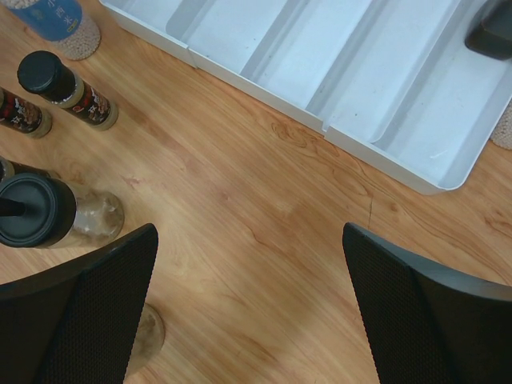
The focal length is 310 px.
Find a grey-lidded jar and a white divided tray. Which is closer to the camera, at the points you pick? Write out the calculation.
Grey-lidded jar: pixel (43, 75), depth ≈ 27.0 cm
White divided tray: pixel (381, 75), depth ≈ 34.8 cm
Comparison: 27.0 < 34.8
Closer to the camera: grey-lidded jar
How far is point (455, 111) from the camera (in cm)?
33.7
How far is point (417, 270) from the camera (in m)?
0.088
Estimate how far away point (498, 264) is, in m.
0.312
